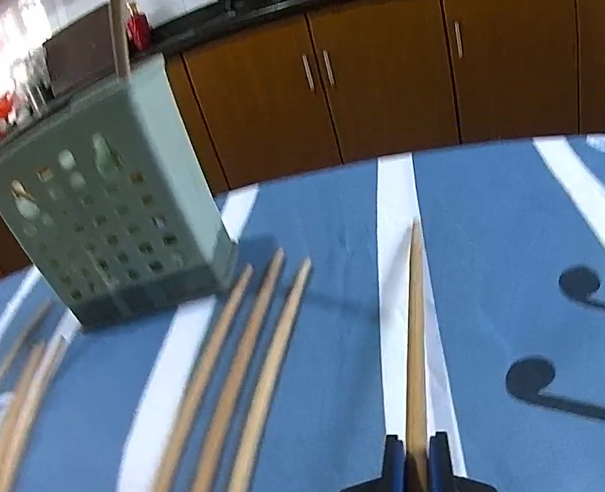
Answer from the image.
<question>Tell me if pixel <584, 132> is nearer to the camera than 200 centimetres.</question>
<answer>Yes</answer>
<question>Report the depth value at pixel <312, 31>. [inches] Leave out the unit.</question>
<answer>47.9</answer>
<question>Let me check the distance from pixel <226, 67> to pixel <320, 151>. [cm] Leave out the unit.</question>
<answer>40.3</answer>
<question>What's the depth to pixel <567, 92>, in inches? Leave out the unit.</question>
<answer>48.2</answer>
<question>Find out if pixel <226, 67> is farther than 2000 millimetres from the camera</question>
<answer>No</answer>
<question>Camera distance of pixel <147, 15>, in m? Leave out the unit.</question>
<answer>1.683</answer>
